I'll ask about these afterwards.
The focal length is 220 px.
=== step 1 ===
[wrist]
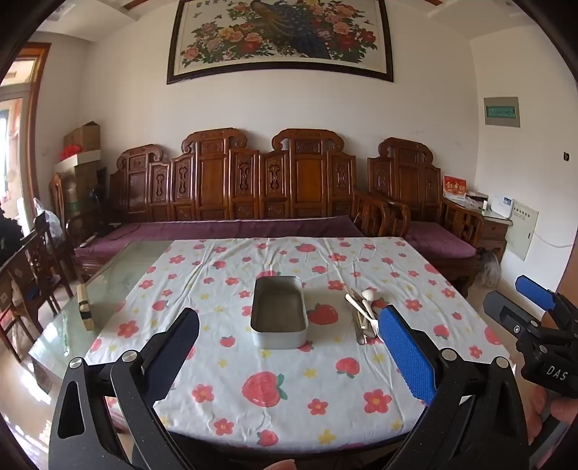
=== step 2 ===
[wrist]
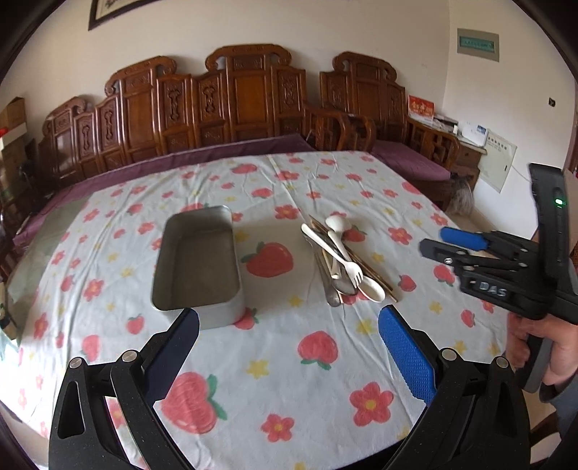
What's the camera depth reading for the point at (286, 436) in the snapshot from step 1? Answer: 25.7cm
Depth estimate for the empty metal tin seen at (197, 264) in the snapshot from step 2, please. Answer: 34.7cm
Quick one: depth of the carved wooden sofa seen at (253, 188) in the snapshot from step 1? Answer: 151.8cm
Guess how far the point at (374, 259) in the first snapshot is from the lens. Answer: 79.2cm
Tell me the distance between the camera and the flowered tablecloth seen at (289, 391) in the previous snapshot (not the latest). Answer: 34.1cm
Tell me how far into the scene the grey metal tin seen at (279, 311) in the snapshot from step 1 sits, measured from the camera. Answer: 54.3cm
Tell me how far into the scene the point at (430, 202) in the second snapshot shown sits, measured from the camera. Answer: 52.9cm
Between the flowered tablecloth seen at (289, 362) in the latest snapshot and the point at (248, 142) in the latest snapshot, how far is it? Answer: 118.4cm
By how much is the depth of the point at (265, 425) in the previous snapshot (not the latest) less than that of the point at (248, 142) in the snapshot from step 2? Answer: 87.4cm
